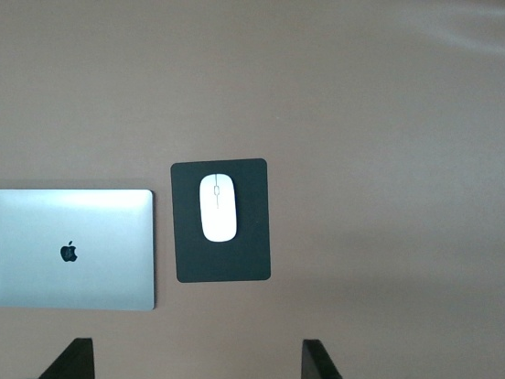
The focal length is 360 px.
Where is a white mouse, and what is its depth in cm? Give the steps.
Position in the image: (215, 191)
Opposite edges: (215, 174), (220, 241)
Apparent size = sqrt((220 - 215)^2 + (241 - 174)^2) = 67 px
Physical size: about 11.4 cm
Distance from the camera = focal length * physical size / apparent size = 360 * 11.4 / 67 = 61.3 cm
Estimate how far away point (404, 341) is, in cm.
61.0
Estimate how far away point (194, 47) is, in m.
0.59
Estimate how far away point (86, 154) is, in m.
0.61
